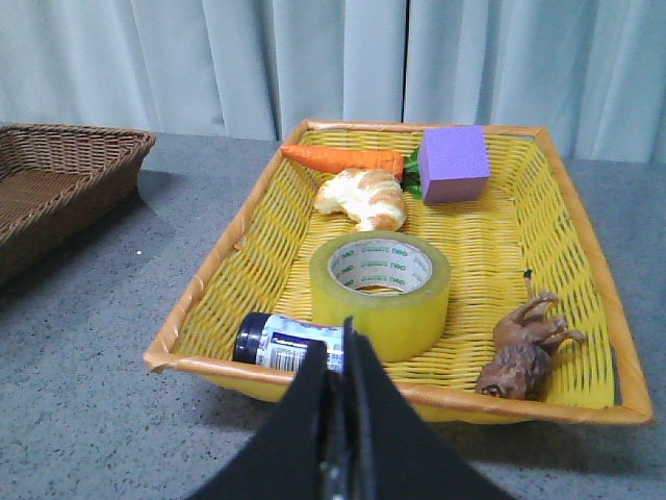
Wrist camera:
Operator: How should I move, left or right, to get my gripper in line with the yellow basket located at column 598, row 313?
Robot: right
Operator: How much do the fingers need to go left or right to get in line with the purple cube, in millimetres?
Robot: 120 right
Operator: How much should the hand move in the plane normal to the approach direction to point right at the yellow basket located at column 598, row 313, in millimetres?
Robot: 174 right and 96 down
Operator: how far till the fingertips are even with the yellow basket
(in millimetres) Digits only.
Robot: 208
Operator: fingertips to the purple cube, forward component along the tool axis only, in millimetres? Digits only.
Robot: 414
